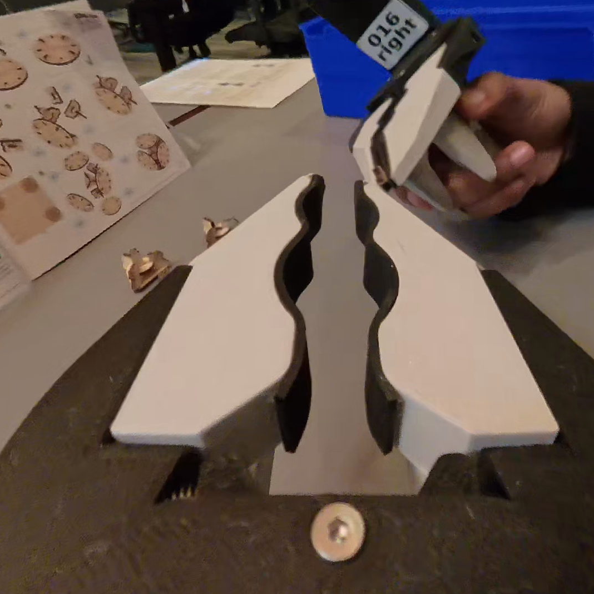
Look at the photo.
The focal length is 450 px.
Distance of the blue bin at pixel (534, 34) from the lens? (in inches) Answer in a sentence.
Seen from the camera, the blue bin at pixel (534, 34) lies at a depth of 12.7 in.
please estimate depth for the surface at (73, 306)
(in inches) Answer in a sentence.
The estimated depth of the surface at (73, 306) from the camera is 12.6 in.
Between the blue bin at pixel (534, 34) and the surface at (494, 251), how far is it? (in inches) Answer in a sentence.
The Euclidean distance from the surface at (494, 251) to the blue bin at pixel (534, 34) measures 7.9 in.
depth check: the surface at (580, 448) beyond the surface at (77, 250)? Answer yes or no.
no
